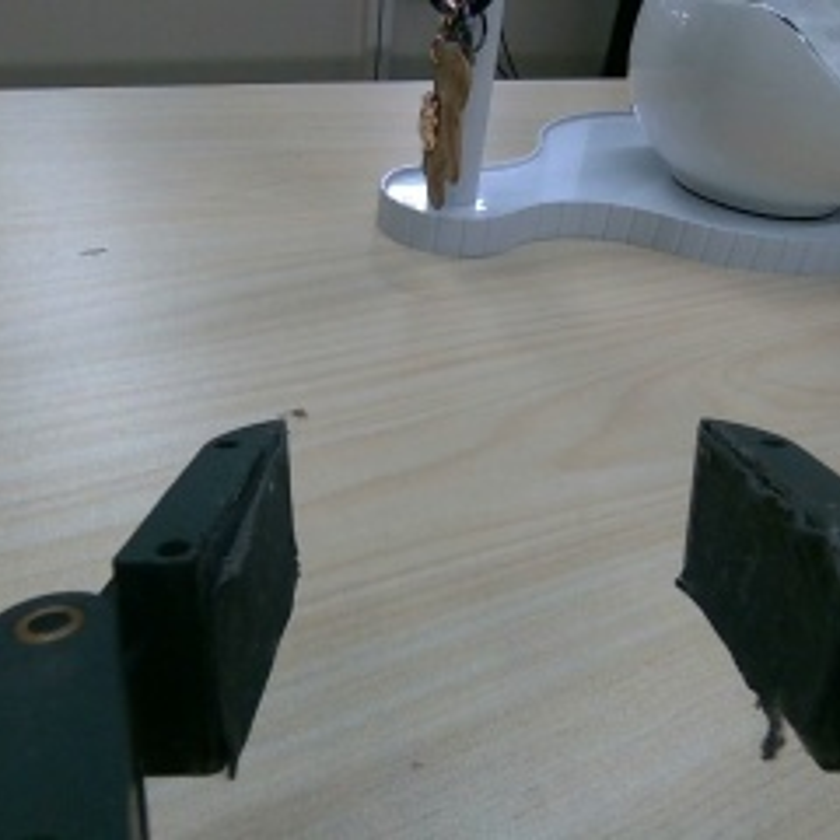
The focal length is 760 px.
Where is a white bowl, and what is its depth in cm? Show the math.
Pixel: (771, 141)
Opposite edges: (743, 208), (810, 50)
Span in pixels = √((810 − 743)² + (208 − 50)²) = 172 px
Real span ≈ 6.5 cm
Distance = focal length × real span ÷ span in pixels = 760 × 6.5 ÷ 172 = 28.7 cm
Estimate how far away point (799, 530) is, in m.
0.076
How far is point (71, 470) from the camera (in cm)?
17.0
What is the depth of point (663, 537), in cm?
17.7
